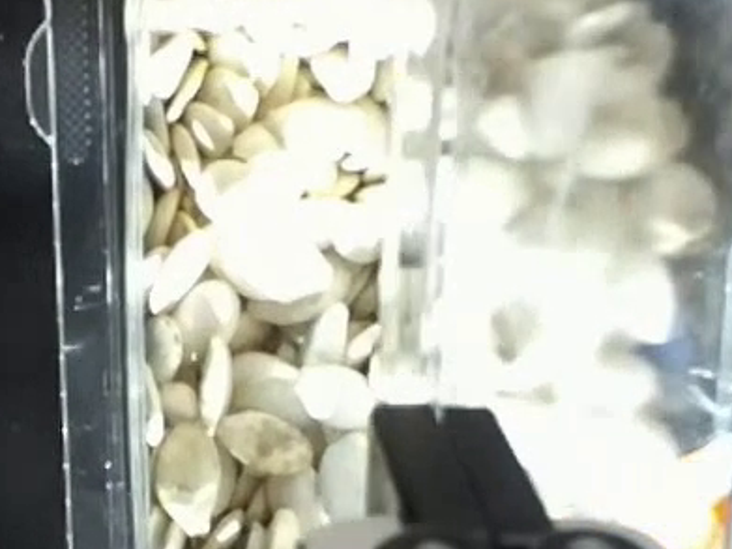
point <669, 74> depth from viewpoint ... 28 cm.
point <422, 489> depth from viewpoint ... 14 cm.
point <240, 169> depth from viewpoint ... 27 cm.
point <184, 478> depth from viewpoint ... 26 cm.
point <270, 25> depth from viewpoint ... 27 cm.
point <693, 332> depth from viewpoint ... 29 cm.
